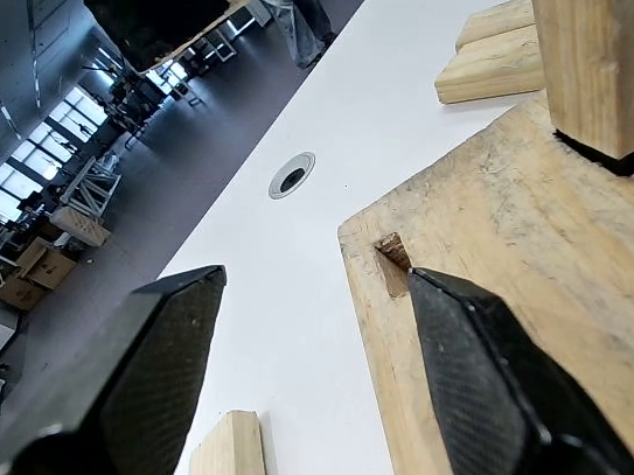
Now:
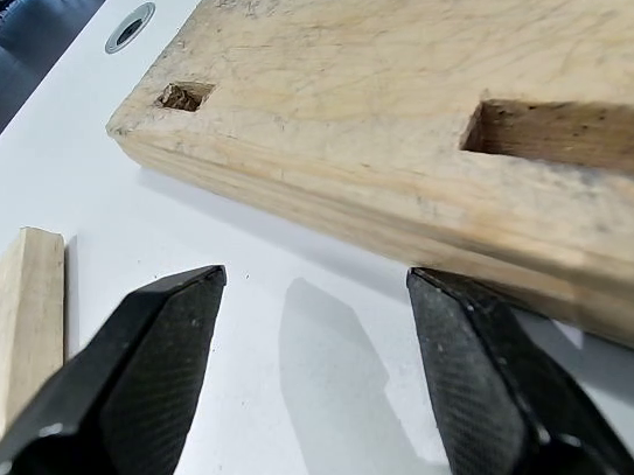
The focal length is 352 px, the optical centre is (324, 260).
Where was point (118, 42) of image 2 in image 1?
[282, 189]
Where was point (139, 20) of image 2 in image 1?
[300, 169]
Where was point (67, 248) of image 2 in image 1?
[261, 428]
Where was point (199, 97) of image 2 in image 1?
hidden
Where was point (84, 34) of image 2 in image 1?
[246, 174]
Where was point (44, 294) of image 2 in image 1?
out of view
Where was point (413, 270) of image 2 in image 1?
on the gripper
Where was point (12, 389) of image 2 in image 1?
out of view
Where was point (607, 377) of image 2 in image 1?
out of view
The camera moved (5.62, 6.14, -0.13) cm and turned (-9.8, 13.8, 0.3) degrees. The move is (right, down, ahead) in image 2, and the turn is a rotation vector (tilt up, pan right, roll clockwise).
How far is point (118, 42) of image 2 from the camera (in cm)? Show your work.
Match in image 1: (282, 189)
Lens distortion: small
With the camera's turn undone = (282, 189) rotated by (9.8, -13.8, -0.3) degrees = (186, 117)
Parallax in y = 117 - 42 = 75 px
Pixels from centre = 117 - 260 = -143 px
Depth = (focal length · move down - pixels from centre · move ahead) / parallax = (352 · 6.14 - (-143) · (-0.13)) / 75 = (2161.28 - 18.59) / 75 = 2142.69 / 75 = 28.6 cm
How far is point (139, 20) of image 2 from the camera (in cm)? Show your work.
Match in image 1: (300, 169)
Lens distortion: small
With the camera's turn undone = (300, 169) rotated by (9.8, -13.8, -0.3) degrees = (206, 95)
Parallax in y = 95 - 20 = 75 px
Pixels from centre = 95 - 260 = -165 px
Depth = (focal length · move down - pixels from centre · move ahead) / parallax = (352 · 6.14 - (-165) · (-0.13)) / 75 = (2161.28 - 21.45) / 75 = 2139.83 / 75 = 28.5 cm
